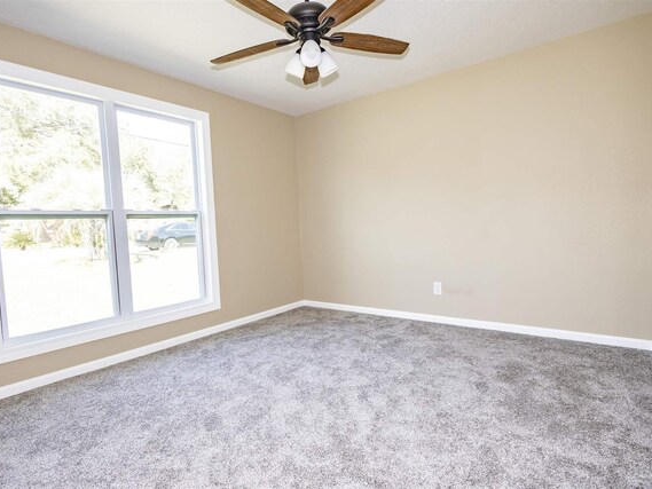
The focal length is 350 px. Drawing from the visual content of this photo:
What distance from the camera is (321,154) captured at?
14.7 feet

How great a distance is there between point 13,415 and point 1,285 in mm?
868

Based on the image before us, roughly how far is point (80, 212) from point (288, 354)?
2052 mm

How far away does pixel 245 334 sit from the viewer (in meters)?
3.58

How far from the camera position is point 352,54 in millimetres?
3005

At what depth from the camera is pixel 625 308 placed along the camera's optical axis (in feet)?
9.22

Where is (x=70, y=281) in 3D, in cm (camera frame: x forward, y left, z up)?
(275, 204, -29)

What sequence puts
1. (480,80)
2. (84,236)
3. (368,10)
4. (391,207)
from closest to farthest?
(368,10) < (84,236) < (480,80) < (391,207)

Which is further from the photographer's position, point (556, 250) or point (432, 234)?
point (432, 234)

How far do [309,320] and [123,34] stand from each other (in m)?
3.15

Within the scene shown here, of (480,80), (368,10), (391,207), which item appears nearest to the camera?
(368,10)

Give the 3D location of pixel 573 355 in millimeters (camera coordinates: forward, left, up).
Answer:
(2704, -1911, -860)

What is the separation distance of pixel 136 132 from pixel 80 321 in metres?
1.71

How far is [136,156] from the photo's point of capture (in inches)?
124

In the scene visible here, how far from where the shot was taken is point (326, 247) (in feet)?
15.0

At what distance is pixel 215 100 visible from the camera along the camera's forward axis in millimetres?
3698

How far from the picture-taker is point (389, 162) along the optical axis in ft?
13.0

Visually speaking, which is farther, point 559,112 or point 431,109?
point 431,109

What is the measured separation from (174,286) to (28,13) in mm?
2340

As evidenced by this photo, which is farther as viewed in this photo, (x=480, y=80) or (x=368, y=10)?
(x=480, y=80)

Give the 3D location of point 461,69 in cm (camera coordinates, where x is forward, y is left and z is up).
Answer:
(342, -133, 172)

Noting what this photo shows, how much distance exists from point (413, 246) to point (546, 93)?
6.01ft

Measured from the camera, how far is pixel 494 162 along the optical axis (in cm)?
331
